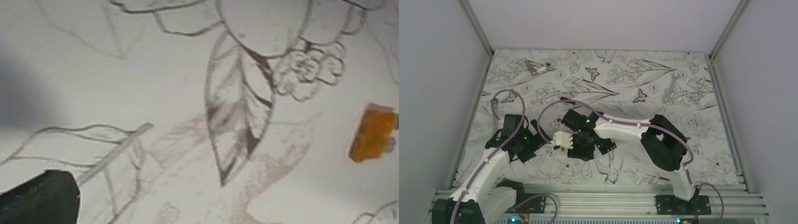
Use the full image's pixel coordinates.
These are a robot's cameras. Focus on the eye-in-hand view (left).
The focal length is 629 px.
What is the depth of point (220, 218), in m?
0.207
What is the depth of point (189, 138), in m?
0.186
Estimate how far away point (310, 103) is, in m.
0.200
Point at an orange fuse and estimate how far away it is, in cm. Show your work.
Pixel: (375, 133)
Opposite edges: (365, 160), (388, 107)
Size in pixels = sqrt((388 - 365)^2 + (160 - 107)^2) = 58 px
Physical size: about 2.1 cm
Depth = focal length * physical size / size in pixels = 629 * 2.1 / 58 = 22.8 cm
